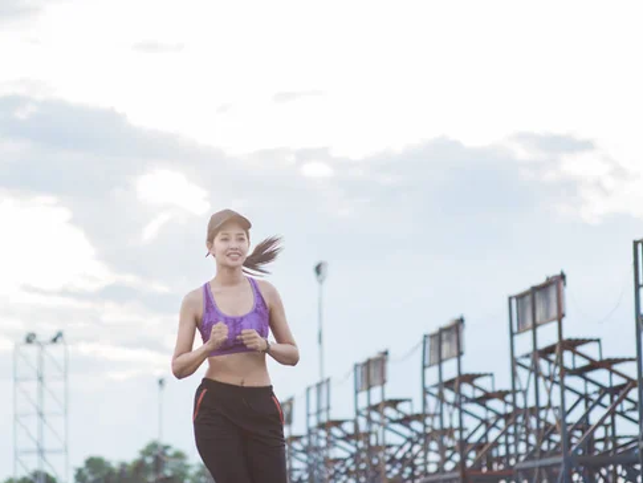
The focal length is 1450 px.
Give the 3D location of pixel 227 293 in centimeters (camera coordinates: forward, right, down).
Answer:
(640, -42, 23)

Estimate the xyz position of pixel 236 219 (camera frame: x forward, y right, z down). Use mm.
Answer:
(6391, -375, -97)

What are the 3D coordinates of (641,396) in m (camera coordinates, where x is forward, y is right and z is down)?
(32.90, 7.27, 3.51)

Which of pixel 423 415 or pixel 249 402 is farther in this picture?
pixel 423 415

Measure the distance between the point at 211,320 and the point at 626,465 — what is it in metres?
33.9

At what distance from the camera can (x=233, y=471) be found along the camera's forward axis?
6.24m

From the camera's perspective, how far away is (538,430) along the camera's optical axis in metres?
40.9

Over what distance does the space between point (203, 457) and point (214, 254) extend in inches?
35.5

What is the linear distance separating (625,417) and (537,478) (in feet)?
10.6

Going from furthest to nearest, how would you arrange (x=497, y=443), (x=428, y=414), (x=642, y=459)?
(x=428, y=414) > (x=497, y=443) > (x=642, y=459)

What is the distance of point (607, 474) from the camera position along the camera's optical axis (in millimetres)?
39266

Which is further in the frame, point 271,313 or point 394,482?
point 394,482

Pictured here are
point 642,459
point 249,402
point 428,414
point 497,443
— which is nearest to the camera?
point 249,402

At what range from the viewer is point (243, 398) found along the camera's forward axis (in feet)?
20.6

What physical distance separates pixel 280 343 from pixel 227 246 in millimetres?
496

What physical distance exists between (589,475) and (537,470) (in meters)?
2.82

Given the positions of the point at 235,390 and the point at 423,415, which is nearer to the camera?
the point at 235,390

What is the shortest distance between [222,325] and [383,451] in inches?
2268

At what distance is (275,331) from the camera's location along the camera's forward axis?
6.48 metres

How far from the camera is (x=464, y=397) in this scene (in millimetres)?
52675

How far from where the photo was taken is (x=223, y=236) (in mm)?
6406

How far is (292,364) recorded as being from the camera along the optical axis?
6.34 m

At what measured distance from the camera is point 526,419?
42.3 meters
